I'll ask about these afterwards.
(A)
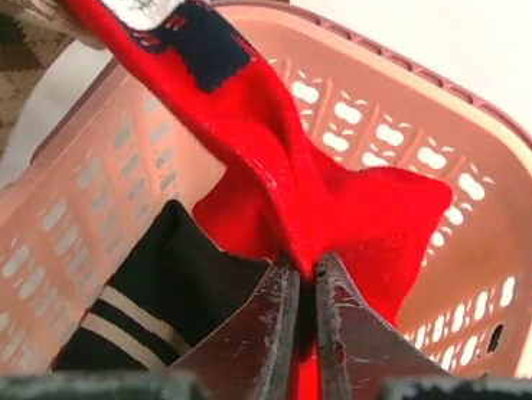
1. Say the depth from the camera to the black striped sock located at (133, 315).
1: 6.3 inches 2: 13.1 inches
2
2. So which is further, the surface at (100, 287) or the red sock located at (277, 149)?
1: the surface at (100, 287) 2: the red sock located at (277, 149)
1
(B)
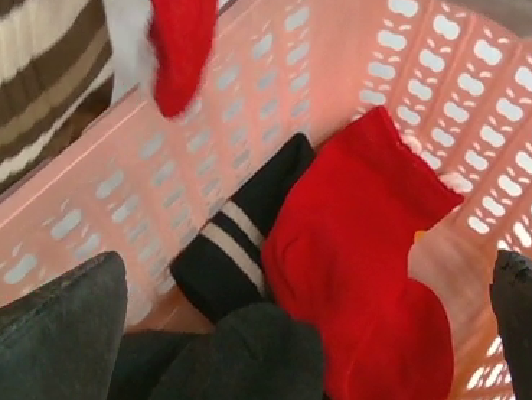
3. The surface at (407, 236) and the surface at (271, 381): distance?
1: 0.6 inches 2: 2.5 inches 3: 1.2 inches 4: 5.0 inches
4
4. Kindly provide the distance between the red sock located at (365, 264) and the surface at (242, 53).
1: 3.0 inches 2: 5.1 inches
2
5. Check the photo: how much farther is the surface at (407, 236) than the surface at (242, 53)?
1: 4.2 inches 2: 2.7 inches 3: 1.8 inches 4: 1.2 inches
1
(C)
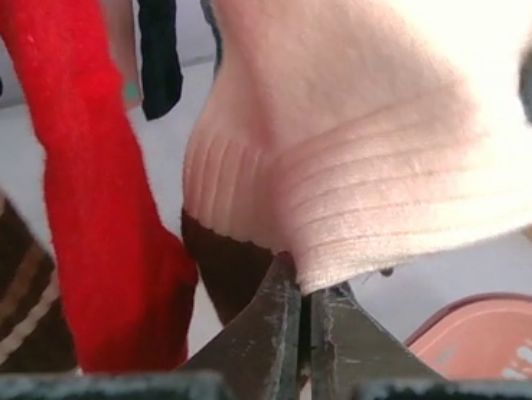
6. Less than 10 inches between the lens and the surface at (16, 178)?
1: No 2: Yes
1
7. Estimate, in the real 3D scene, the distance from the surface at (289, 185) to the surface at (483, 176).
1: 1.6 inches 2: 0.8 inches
1
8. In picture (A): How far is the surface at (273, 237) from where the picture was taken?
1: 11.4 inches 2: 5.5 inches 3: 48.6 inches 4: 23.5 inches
2
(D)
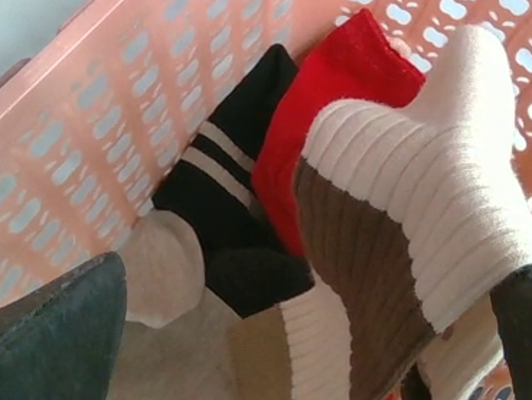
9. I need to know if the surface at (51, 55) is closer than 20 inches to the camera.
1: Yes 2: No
1
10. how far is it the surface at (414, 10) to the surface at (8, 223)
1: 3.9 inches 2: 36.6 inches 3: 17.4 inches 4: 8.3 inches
4
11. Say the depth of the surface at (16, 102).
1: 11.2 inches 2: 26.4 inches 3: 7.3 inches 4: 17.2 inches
3
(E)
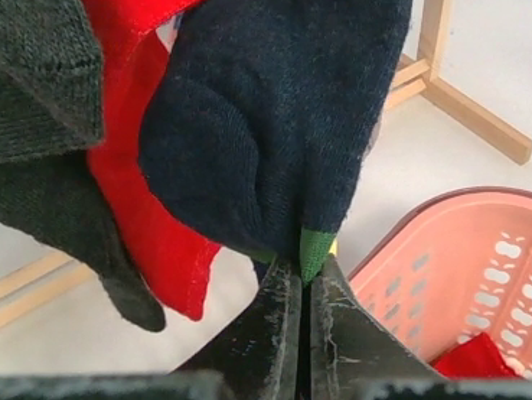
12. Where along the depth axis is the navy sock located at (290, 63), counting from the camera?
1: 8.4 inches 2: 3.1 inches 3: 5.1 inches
3
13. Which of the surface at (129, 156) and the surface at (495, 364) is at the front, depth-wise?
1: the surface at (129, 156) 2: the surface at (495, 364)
1
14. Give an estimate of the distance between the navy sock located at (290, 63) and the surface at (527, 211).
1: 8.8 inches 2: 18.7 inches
1
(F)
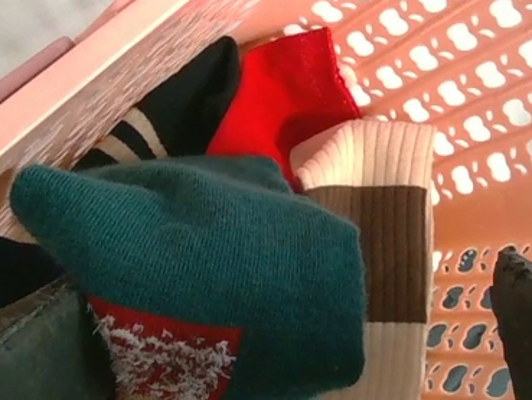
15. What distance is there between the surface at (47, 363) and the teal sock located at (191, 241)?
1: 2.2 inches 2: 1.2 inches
2
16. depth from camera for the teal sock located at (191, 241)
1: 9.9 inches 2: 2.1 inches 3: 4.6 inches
3
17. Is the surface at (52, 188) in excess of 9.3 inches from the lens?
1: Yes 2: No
2
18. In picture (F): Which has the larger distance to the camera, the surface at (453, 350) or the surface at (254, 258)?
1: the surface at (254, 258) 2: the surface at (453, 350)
2
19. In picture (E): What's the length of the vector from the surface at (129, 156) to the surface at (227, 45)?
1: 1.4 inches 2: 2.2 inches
2
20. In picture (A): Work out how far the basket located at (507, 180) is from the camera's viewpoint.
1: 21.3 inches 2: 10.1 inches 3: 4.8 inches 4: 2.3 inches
2
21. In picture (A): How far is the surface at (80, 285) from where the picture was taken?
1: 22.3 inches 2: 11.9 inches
2
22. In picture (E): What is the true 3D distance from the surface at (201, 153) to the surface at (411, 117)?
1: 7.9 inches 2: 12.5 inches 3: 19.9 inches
3
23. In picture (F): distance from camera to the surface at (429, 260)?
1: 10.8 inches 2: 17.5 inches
1
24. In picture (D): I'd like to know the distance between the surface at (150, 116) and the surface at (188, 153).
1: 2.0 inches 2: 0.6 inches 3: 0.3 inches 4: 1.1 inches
1
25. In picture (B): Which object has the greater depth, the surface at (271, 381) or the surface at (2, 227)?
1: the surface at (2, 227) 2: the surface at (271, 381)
2
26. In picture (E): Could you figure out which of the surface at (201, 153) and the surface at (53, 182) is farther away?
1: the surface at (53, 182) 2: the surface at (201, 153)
1
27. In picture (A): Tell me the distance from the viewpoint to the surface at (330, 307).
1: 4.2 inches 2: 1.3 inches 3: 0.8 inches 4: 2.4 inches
1
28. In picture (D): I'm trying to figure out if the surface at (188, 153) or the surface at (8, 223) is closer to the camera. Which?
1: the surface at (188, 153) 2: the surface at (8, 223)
2
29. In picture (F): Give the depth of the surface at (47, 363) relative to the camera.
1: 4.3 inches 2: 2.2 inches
1
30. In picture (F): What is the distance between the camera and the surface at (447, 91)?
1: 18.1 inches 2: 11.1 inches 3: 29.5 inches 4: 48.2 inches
2
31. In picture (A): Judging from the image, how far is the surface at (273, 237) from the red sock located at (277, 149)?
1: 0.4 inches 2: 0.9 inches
2
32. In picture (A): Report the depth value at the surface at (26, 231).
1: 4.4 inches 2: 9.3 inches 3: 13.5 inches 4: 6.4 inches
2
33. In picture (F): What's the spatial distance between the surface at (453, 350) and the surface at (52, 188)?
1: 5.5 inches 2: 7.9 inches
2
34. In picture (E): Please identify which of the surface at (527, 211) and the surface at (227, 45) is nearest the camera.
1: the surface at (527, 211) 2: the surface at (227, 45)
2
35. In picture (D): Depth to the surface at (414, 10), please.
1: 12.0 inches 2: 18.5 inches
1
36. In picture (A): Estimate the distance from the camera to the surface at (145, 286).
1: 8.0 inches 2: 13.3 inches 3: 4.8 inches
2
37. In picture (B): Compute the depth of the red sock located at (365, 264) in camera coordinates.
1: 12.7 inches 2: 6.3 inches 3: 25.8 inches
1
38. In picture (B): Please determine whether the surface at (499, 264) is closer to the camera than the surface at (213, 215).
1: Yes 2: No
1
